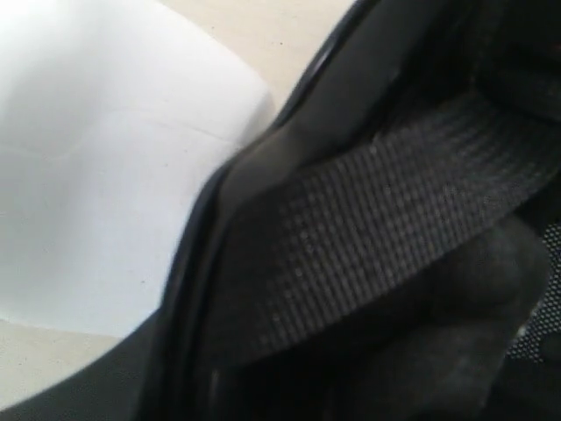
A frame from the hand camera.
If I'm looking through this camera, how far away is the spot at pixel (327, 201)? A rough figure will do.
Approx. 0.07 meters

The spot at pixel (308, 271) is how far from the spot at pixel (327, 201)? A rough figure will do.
Approx. 0.01 meters

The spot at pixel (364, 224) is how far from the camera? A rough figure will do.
Approx. 0.07 meters

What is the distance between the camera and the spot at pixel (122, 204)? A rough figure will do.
Approx. 0.20 meters

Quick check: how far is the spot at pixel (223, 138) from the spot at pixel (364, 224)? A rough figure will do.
Approx. 0.14 meters

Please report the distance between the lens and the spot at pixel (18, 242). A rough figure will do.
Approx. 0.21 meters

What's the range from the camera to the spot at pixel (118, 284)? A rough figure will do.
Approx. 0.20 meters

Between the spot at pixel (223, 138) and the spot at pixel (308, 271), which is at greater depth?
The spot at pixel (223, 138)

